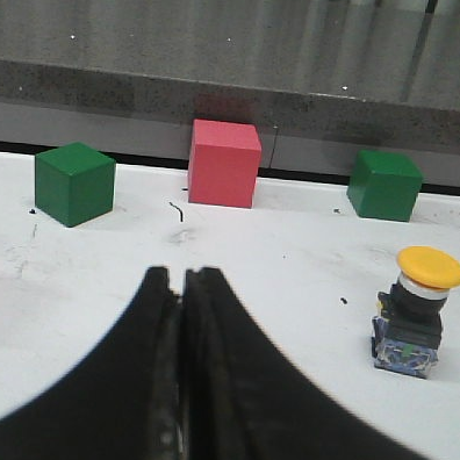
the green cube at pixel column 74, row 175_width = 63 mm.
